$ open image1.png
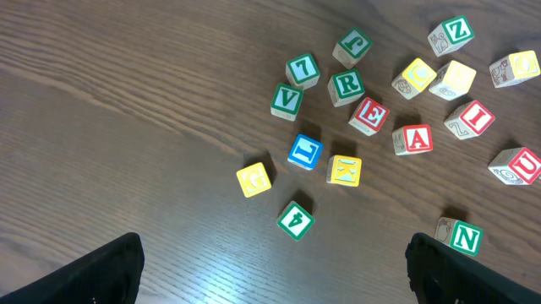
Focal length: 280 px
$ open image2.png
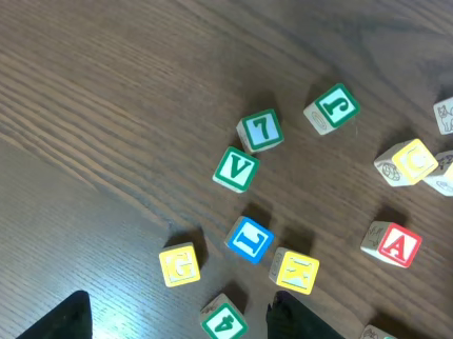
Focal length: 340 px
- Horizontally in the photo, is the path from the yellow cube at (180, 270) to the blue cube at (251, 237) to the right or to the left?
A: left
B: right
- B
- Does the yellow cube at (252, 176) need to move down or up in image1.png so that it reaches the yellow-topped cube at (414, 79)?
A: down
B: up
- B
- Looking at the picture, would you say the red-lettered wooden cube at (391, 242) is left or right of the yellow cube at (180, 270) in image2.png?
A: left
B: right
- B
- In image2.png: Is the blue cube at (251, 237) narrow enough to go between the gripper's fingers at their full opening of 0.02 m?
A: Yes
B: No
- B
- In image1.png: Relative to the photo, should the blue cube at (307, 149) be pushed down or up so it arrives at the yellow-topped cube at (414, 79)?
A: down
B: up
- B
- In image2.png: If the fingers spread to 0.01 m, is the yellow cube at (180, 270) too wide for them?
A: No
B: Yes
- B
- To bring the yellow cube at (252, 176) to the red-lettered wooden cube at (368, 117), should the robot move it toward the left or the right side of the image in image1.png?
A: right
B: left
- A
